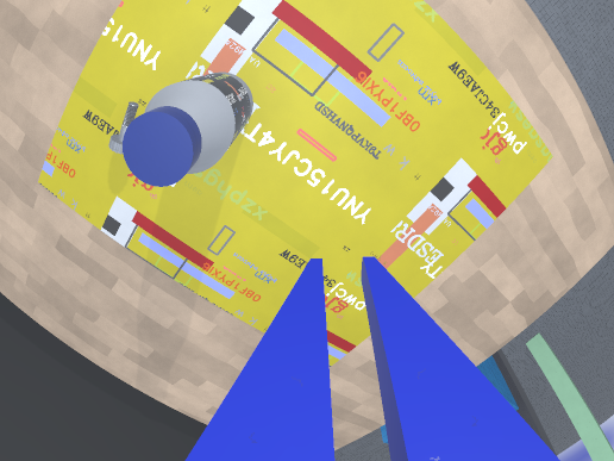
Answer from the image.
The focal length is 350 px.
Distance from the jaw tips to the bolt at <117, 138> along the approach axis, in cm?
I'd say 13.0cm.
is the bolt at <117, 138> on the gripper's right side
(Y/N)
N.
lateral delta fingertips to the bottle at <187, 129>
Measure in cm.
5.6cm to the left, approximately.
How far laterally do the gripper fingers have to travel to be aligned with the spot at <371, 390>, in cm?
Around 6.1cm to the right.
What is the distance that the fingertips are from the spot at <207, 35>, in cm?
Around 18.5cm to the spot at <207, 35>.
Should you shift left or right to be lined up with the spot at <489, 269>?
Should be right.
